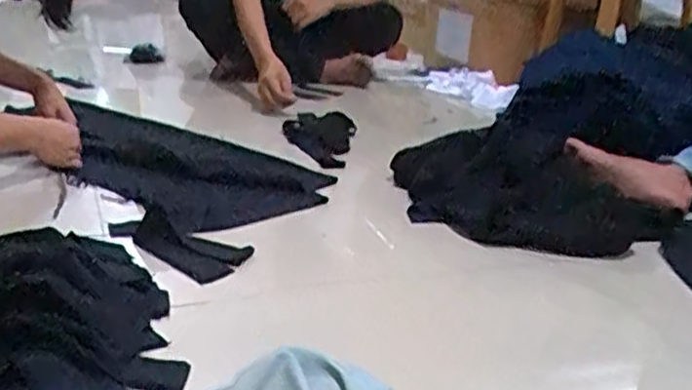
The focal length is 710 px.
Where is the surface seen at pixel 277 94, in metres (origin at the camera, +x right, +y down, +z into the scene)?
(-0.183, -0.269, 1.893)

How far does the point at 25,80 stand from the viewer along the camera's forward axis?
4.659ft

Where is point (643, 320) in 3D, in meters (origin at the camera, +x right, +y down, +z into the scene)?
(0.409, 0.172, 0.973)

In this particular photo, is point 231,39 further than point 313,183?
Yes

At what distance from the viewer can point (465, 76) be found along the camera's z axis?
262.0cm

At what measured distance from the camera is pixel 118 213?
1136mm

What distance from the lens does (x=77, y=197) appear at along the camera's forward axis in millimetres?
1164

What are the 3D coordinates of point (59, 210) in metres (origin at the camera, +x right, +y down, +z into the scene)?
(-0.461, 0.024, 1.143)

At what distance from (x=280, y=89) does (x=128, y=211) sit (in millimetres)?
823

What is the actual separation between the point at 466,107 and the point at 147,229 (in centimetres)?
162.6

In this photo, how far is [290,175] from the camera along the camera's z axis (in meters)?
1.38

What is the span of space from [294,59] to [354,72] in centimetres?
21.0

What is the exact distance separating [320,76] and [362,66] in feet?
0.52

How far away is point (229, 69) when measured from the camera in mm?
2286

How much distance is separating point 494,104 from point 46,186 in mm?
1383

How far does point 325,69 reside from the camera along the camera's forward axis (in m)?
2.52

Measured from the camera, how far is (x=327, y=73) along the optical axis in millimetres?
2497

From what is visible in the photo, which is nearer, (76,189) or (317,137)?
(76,189)

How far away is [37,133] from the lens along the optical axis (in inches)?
52.39

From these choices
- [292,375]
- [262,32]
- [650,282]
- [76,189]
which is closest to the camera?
[292,375]

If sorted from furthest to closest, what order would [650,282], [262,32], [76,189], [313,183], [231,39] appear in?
[231,39] → [262,32] → [313,183] → [76,189] → [650,282]

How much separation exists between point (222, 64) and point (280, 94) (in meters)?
0.51

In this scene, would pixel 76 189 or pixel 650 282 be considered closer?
pixel 650 282
